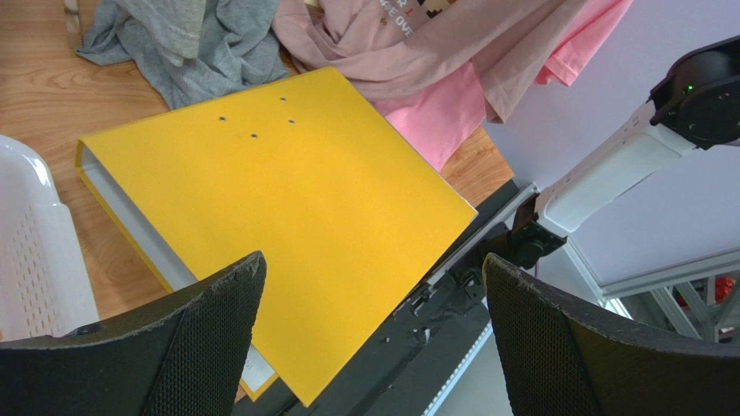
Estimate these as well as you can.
Someone sharing the camera's viewpoint is told to glance toward the white basket at pixel 47,301. With 12 o'clock straight ahead, should they glance nearer 9 o'clock or 3 o'clock?
9 o'clock
Nudging the yellow binder sideways with fingers on its left side in the camera's view: away from the gripper or toward the gripper?
toward the gripper
